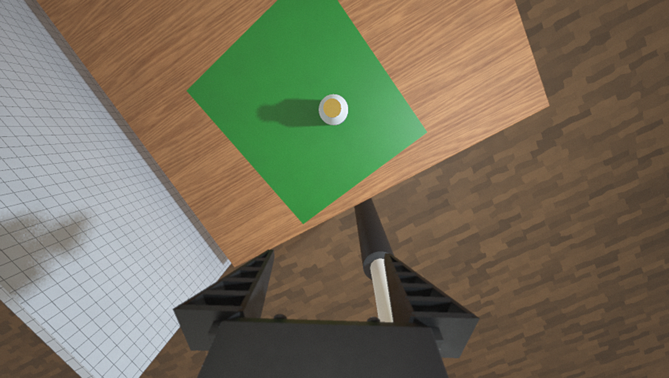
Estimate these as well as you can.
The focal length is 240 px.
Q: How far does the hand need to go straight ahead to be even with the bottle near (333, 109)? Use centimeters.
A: 30.3 centimeters.
